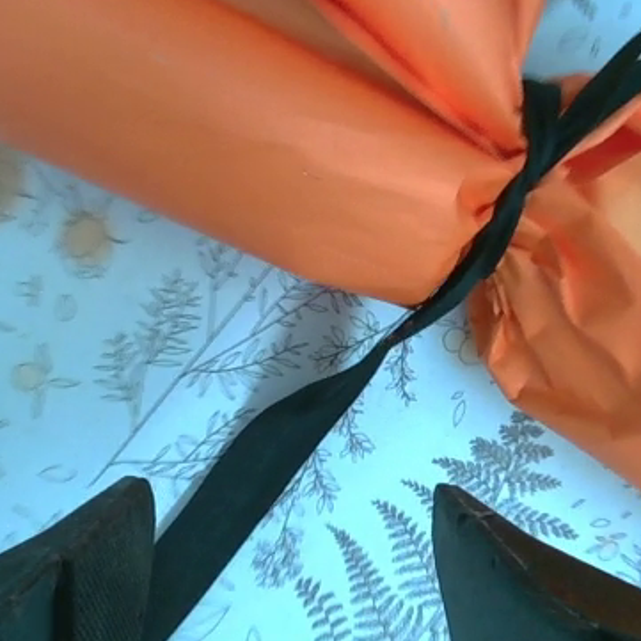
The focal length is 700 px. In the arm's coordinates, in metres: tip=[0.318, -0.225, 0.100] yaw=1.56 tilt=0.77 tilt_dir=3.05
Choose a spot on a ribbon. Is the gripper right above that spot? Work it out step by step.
Ribbon: at (309, 396)
Where the gripper would land: (272, 436)
Gap right in the image ~ 0.013 m
Gap up in the image ~ 0.013 m
Image right, in the arm's axes = (cos(yaw), sin(yaw)) = (cos(1.56), sin(1.56)) = (0.011, 1.000)
Image up, in the arm's axes = (-sin(yaw), cos(yaw)) = (-1.000, 0.011)
Move = gap right * image right + gap up * image up = 0.013 * (0.011, 1.000) + 0.013 * (-1.000, 0.011) = (-0.013, 0.013) m
Target = tip + move = (0.318, -0.225) + (-0.013, 0.013) = (0.305, -0.212) m
Length of the move = sqrt((-0.013)**2 + 0.013**2) = 0.018 m
Lined up (within 0.02 m)? 0.018 < 0.02, so yes
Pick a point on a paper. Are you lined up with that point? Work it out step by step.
Paper: at (167, 123)
Where the gripper would land: (272, 436)
Gap right in the image ~ -0.027 m
Gap up in the image ~ 0.082 m
Image right, in the arm's axes = (cos(yaw), sin(yaw)) = (cos(1.56), sin(1.56)) = (0.011, 1.000)
Image up, in the arm's axes = (-sin(yaw), cos(yaw)) = (-1.000, 0.011)
Move = gap right * image right + gap up * image up = -0.027 * (0.011, 1.000) + 0.082 * (-1.000, 0.011) = (-0.082, -0.026) m
Target = tip + move = (0.318, -0.225) + (-0.082, -0.026) = (0.236, -0.251) m
Length of the move = sqrt((-0.082)**2 + (-0.026)**2) = 0.086 m
Lined up (within 0.02 m)? 0.086 >= 0.02, so no
